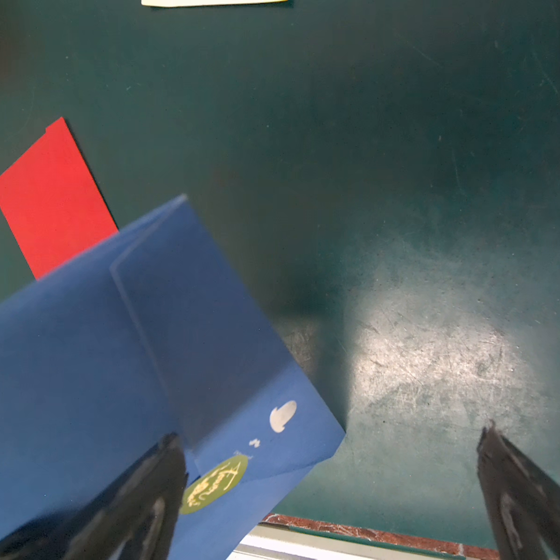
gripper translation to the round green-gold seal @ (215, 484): left 2in, down 2in, forward 1in
